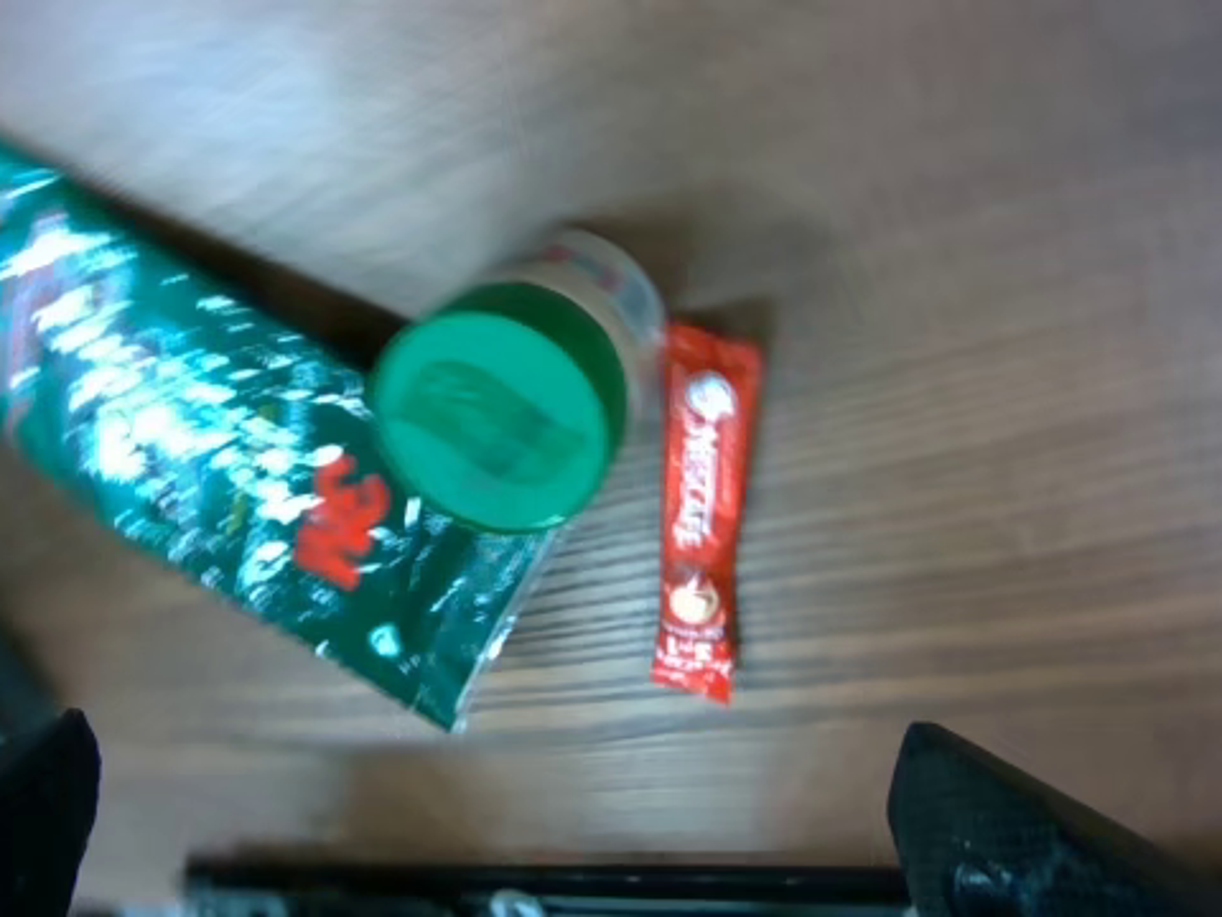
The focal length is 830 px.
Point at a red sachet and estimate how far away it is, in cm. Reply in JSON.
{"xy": [714, 365], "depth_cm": 26.4}
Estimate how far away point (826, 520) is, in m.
0.287
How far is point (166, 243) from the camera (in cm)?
32.7
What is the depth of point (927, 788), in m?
0.087
